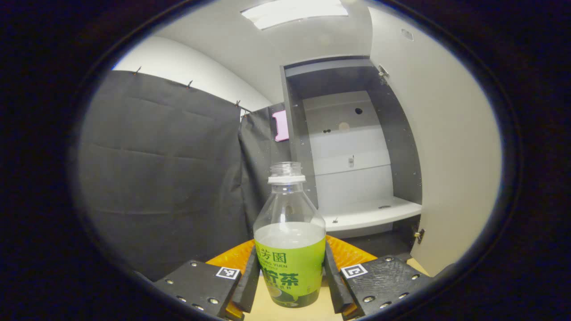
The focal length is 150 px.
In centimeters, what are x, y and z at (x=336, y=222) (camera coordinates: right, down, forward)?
(15.7, 21.8, 38.8)

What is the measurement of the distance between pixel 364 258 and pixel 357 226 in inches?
12.31

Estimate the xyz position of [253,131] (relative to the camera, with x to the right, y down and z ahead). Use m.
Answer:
(-0.302, -0.312, 1.273)

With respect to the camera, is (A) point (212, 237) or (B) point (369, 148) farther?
(A) point (212, 237)

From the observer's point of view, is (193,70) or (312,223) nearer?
(312,223)

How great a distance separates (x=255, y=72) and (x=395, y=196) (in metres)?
2.524

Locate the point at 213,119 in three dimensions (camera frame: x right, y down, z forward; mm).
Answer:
(-642, -422, 1095)

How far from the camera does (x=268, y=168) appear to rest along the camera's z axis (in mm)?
1131

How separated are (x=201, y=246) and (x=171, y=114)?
3.597ft

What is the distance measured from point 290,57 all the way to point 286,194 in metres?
2.328

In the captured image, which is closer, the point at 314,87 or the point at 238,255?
the point at 238,255

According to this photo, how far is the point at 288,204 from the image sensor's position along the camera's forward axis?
0.359 feet

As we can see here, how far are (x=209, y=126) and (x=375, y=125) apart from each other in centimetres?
118.7

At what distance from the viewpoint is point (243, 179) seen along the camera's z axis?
45.55 inches

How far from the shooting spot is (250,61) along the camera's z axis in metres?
1.596

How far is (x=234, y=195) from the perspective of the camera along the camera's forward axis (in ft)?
3.491

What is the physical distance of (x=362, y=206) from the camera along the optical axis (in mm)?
507

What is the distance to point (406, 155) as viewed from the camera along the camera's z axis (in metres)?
0.369

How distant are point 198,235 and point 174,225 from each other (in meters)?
0.195

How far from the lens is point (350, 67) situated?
0.393 metres

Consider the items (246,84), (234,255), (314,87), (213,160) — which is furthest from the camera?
(246,84)

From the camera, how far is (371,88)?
0.513 metres

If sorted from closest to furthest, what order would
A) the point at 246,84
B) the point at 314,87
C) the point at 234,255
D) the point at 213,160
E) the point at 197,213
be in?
the point at 234,255 → the point at 314,87 → the point at 197,213 → the point at 213,160 → the point at 246,84
